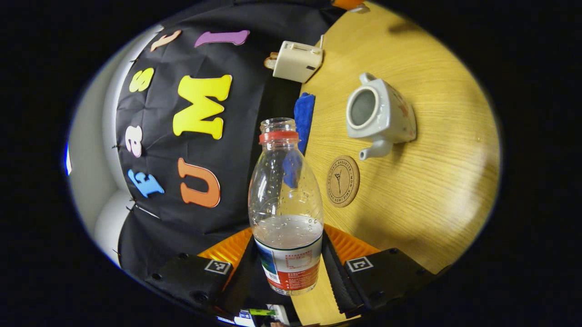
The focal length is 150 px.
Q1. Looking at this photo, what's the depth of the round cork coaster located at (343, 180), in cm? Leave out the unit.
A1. 23.4

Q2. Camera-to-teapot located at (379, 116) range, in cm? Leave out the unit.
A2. 9.6

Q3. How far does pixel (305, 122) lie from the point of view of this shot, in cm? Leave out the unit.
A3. 44.6

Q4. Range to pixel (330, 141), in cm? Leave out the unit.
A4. 30.9

